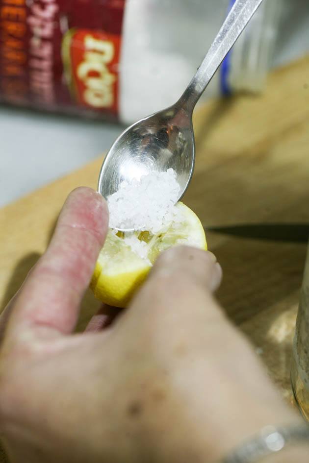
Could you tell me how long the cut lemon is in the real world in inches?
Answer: 1.8 in
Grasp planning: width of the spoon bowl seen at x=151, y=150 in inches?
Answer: 1.4 in
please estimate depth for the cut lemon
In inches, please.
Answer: 12.5 in
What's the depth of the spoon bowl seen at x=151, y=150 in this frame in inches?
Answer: 14.3 in
